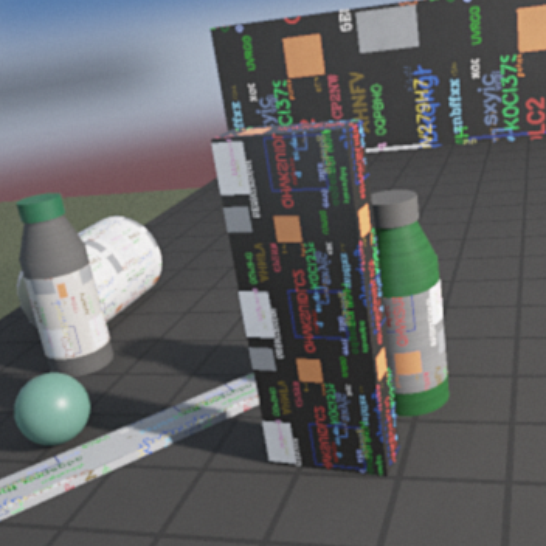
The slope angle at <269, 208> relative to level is 90 degrees.
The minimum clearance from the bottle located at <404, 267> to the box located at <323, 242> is 34 millimeters.
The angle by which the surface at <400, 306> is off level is 90 degrees.
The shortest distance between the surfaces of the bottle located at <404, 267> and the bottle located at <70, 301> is 212 millimeters.
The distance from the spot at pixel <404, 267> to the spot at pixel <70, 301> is 253 millimeters.
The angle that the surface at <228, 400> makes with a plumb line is 88 degrees.
